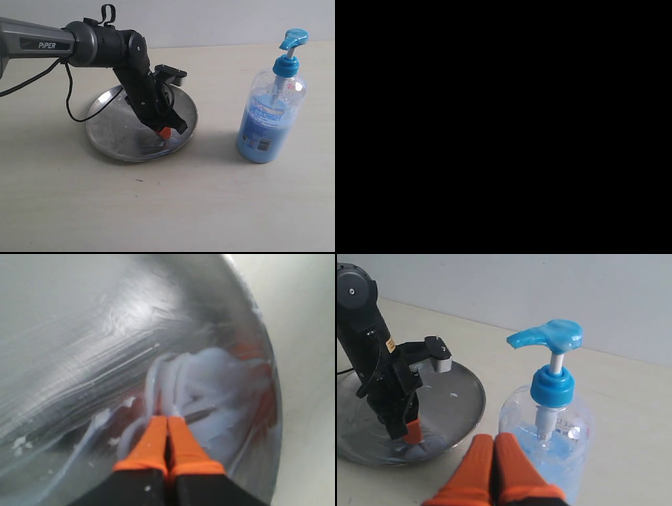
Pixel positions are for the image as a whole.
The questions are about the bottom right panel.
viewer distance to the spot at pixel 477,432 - 51.4 centimetres
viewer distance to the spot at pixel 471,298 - 75.2 centimetres
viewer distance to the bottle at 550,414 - 27.5 centimetres
